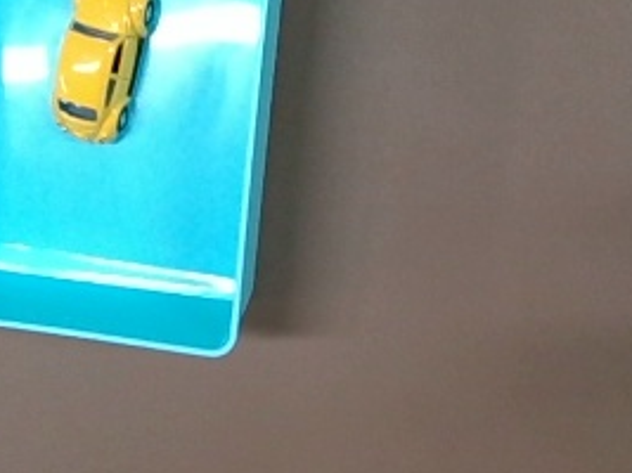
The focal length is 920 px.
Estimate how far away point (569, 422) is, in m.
0.631
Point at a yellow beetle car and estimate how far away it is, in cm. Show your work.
Location: (112, 24)
Edges: (63, 48), (139, 66)
Span in pixels = sqrt((139 - 63)^2 + (66 - 48)^2) = 78 px
True span: about 4.7 cm
Distance from the camera = focal length * true span / span in pixels = 920 * 4.7 / 78 = 55.4 cm
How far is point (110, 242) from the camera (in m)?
0.629
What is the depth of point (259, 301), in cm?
62.8
